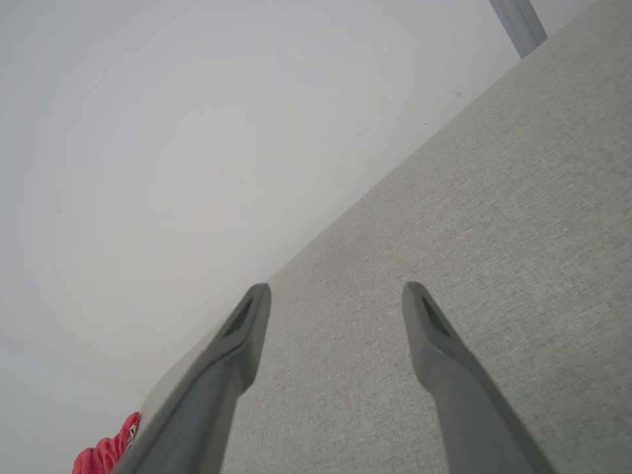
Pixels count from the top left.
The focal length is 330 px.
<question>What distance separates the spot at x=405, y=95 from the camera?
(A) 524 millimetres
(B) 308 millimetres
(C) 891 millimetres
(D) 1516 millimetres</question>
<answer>(A) 524 millimetres</answer>
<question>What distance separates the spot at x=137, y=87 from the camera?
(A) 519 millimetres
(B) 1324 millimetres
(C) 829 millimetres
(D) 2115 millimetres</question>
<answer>(A) 519 millimetres</answer>
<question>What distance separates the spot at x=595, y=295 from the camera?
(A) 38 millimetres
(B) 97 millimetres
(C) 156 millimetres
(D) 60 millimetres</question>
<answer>(C) 156 millimetres</answer>
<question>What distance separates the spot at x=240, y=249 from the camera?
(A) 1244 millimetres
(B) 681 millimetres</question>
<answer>(B) 681 millimetres</answer>
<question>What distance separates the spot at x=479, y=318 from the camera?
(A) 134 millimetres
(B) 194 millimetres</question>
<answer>(B) 194 millimetres</answer>
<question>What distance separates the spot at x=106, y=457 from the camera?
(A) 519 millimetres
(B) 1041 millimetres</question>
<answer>(A) 519 millimetres</answer>
